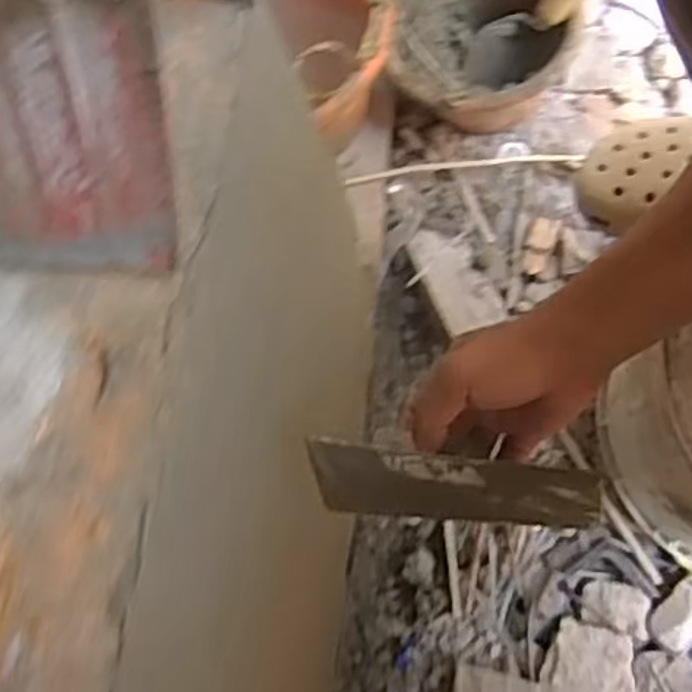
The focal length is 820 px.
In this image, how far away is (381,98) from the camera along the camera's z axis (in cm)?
104.2

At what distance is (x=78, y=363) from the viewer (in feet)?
1.33

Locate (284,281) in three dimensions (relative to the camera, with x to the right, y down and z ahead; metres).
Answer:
(-0.062, -0.074, 0.891)

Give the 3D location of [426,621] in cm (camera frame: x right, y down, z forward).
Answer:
(9.3, 27.9, 97.1)

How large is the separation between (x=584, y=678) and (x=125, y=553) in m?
0.62

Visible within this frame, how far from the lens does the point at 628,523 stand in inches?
36.45

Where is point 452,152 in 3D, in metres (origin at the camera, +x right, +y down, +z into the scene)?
(0.141, -0.255, 1.052)

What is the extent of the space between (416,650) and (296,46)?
2.375 feet

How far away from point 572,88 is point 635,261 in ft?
2.33

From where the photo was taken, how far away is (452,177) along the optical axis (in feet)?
3.42

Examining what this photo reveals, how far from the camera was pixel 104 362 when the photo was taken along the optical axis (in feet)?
1.32

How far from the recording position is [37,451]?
0.40 metres

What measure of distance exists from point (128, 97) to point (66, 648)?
22.2 centimetres

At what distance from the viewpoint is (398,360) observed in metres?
1.04

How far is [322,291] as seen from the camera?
3.004 ft

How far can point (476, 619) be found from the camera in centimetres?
94.4

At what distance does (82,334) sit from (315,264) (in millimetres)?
497
